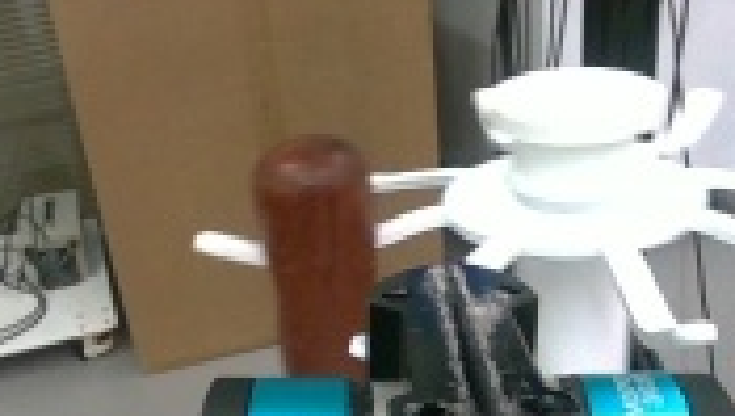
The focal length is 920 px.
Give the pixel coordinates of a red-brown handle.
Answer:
(312, 258)

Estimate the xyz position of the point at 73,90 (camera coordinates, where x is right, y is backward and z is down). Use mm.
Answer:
(-560, -1757, -219)

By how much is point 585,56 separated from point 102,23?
890 millimetres

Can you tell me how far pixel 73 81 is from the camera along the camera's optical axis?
5.736ft

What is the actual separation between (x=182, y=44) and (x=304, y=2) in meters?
0.249

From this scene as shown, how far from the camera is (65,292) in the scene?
220.6 cm

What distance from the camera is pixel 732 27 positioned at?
2250mm

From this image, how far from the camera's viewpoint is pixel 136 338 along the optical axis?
6.480 feet

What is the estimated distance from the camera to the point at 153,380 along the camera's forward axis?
6.459 feet

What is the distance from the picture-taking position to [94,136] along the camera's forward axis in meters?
1.804

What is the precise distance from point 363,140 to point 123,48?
1.716ft

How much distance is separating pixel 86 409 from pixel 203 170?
0.567 metres

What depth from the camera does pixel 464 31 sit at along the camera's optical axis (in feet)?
7.657

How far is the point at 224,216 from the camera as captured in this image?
1.935 meters

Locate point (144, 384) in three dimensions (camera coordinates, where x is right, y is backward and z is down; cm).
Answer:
(-48.8, -195.9, 38.7)
